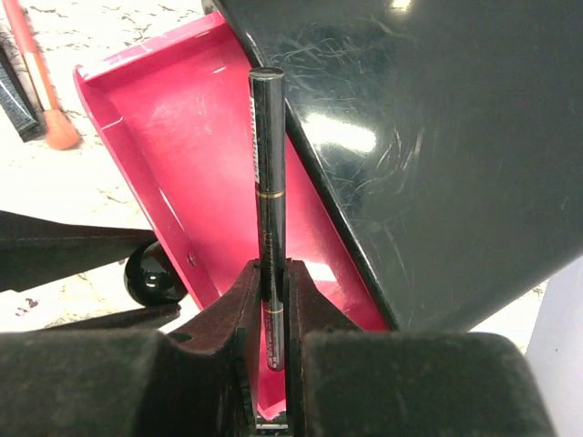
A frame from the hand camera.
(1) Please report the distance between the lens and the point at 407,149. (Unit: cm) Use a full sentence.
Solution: Seen from the camera, the point at 407,149 lies at a depth of 13.8 cm.
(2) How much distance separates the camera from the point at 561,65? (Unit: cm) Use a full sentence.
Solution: The point at 561,65 lies at roughly 14.4 cm from the camera.
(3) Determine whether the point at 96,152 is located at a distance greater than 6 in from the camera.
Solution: Yep
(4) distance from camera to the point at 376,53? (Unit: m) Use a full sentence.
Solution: The range from the camera to the point at 376,53 is 0.128 m.
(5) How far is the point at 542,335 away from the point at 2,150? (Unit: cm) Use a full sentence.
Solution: The estimated distance from the point at 2,150 to the point at 542,335 is 57.3 cm.
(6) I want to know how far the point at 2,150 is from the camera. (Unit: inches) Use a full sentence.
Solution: The z-distance from the camera to the point at 2,150 is 10.5 in.
